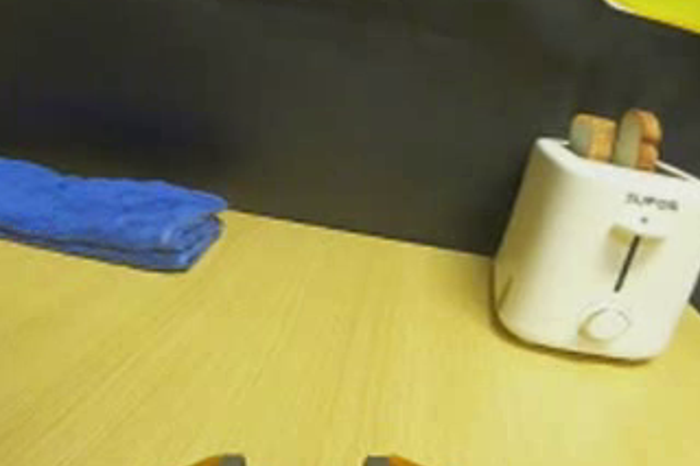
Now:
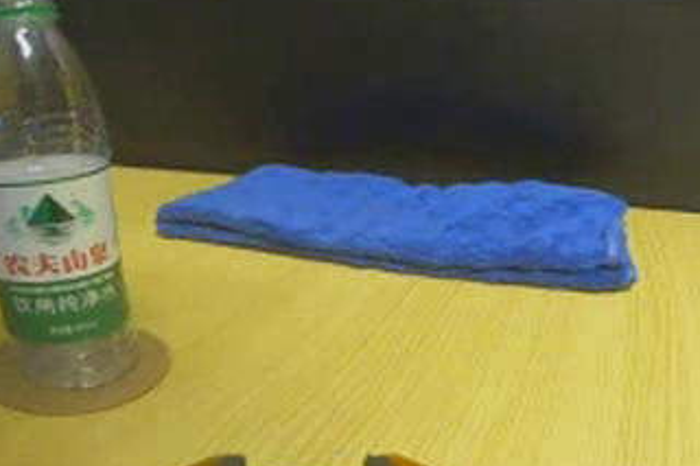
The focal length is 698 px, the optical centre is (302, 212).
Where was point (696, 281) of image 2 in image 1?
[250, 274]
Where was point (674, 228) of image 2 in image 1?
[257, 230]
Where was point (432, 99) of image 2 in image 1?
[85, 104]
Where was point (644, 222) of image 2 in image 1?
[234, 222]
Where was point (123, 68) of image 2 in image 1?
out of view
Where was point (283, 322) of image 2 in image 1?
out of view
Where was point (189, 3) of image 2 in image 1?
out of view
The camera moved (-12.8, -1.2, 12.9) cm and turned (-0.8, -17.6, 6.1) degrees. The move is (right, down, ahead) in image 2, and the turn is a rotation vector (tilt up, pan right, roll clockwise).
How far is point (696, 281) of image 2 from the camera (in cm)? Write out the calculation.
Match in image 1: (250, 274)
Lens distortion: too large to triangulate
Estimated depth ≈ 41.4 cm
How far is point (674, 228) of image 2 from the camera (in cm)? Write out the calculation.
Match in image 1: (257, 230)
Lens distortion: too large to triangulate
Estimated depth ≈ 51.7 cm
